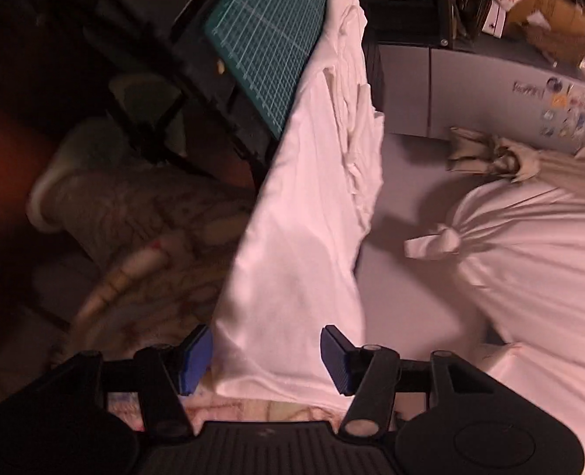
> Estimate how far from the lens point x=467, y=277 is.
105.0 cm
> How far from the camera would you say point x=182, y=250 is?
24.0 cm
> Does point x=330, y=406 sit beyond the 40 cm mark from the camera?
no
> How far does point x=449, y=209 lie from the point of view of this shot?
133.2 cm
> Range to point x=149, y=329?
17.8 cm
